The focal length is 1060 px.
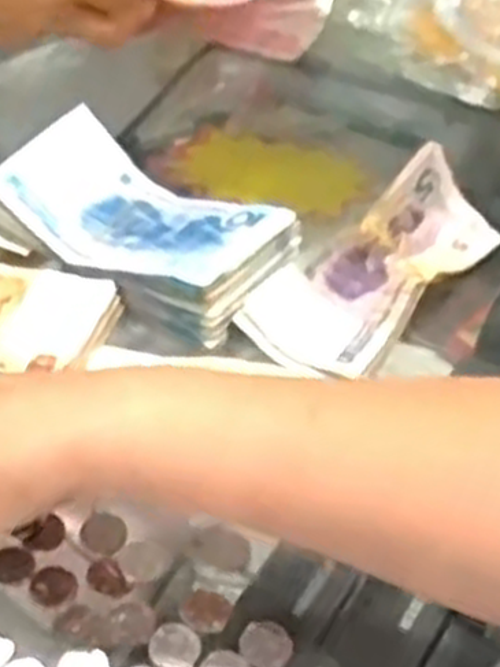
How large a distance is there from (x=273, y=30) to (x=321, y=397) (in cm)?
36.5

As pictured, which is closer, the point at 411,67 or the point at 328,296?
the point at 328,296

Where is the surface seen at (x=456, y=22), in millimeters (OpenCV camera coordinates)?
(89, -134, 486)

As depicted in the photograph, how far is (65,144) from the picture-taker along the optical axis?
53.2 cm

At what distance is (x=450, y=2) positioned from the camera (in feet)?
1.588

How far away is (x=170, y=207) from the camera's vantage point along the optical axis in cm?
52.8

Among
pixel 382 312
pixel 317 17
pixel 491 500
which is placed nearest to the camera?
pixel 491 500

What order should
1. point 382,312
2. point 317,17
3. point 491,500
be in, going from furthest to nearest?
point 317,17
point 382,312
point 491,500

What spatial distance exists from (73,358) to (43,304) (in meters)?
0.035

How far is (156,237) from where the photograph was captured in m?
0.504

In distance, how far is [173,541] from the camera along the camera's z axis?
40.4cm

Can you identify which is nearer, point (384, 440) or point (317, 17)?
point (384, 440)

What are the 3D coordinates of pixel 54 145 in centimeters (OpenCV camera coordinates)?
(-9.7, -9.3, 53.0)

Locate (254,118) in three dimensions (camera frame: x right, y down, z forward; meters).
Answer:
(0.002, -0.198, 1.011)

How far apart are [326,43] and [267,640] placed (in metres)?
0.700

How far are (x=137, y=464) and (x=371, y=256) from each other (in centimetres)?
21.8

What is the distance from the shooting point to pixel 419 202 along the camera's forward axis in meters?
0.525

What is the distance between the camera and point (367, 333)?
18.89 inches

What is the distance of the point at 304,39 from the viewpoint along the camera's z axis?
64.3cm

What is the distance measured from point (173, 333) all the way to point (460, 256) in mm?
148

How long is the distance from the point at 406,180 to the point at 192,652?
0.260 m

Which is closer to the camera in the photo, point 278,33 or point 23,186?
point 23,186

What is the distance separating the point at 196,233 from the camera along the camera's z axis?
0.499 m
